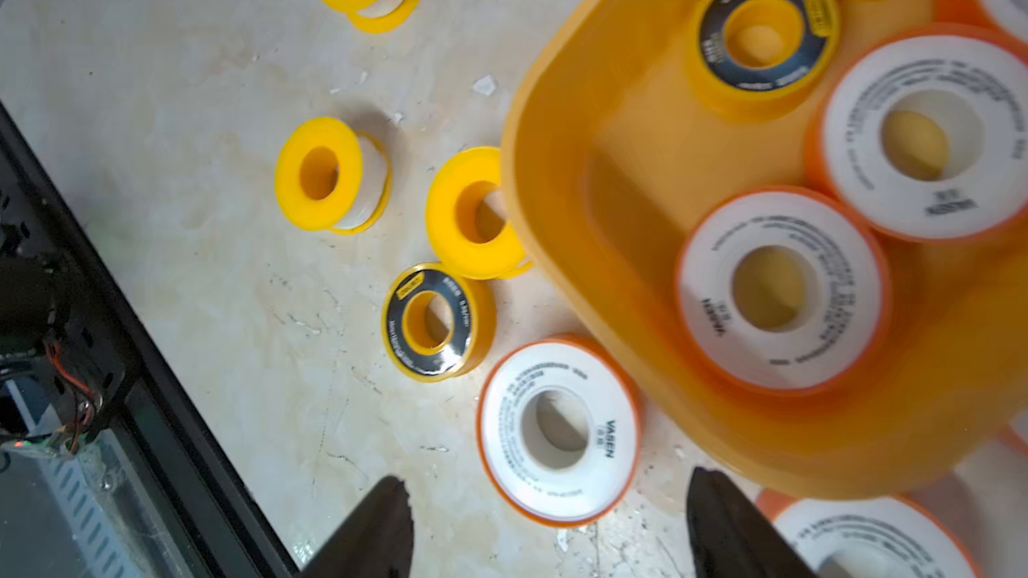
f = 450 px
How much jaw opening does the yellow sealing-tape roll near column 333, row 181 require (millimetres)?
62
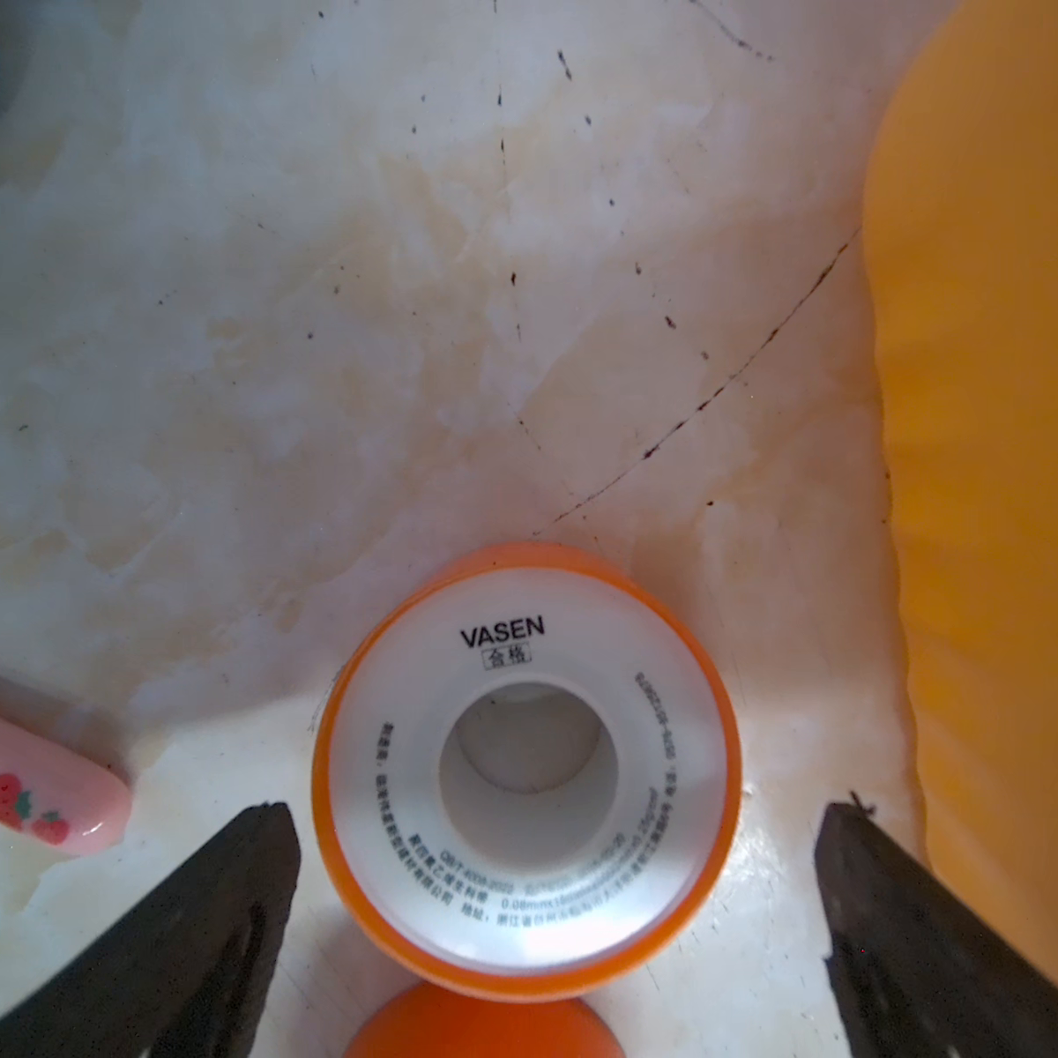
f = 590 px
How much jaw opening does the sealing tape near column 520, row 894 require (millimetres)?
67
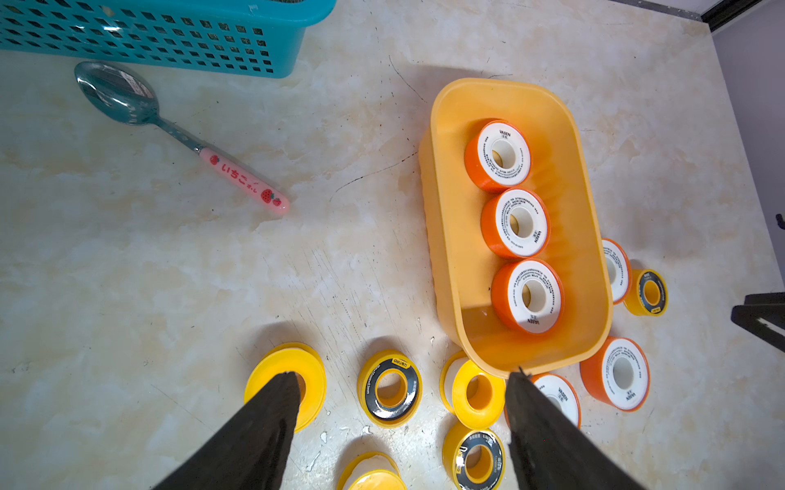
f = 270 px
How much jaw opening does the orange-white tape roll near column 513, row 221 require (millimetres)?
74
